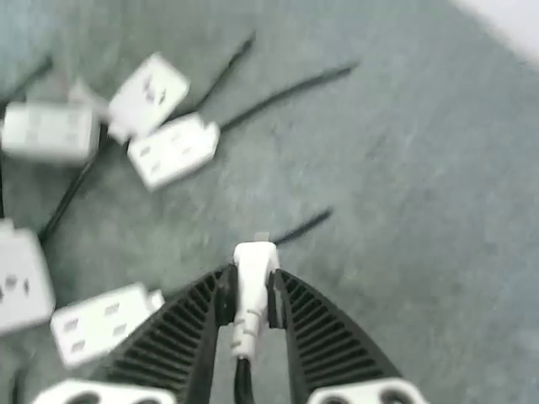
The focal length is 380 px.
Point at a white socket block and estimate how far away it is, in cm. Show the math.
Pixel: (44, 132)
Opposite edges: (48, 161), (52, 105)
Apparent size = √((52 − 48)² + (161 − 105)²) = 56 px
Actual size ≈ 3.4 cm
Depth = focal length × actual size ÷ apparent size = 380 × 3.4 ÷ 56 = 23.1 cm
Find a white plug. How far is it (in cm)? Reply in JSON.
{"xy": [257, 257], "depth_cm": 13.2}
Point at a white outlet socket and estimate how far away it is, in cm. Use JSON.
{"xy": [88, 327], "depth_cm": 20.6}
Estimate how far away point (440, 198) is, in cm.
29.8
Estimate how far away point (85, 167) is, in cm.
24.0
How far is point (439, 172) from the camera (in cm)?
30.4
